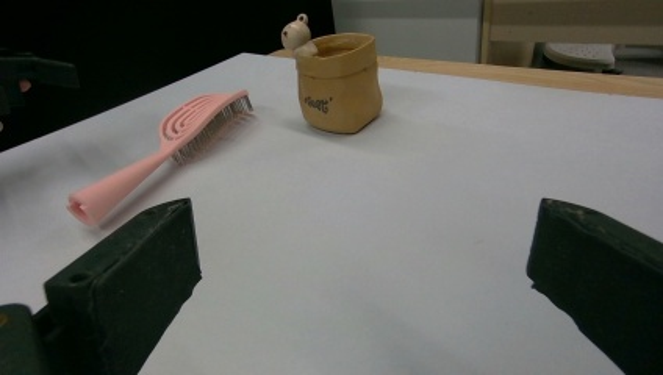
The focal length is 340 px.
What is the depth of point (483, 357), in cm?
14.8
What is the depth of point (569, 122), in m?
0.278
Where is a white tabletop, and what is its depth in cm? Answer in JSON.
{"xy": [438, 235], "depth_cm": 20.8}
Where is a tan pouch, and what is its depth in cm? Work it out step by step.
Position in the image: (340, 82)
Edges: (297, 78), (378, 69)
Size in pixels = √((378 - 297)² + (78 - 69)²) = 81 px
True size ≈ 7.6 cm
Distance from the camera = focal length · true size / size in pixels = 340 · 7.6 / 81 = 31.9 cm
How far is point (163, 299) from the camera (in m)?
0.078
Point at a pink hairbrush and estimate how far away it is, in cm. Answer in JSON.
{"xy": [168, 149], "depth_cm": 32.9}
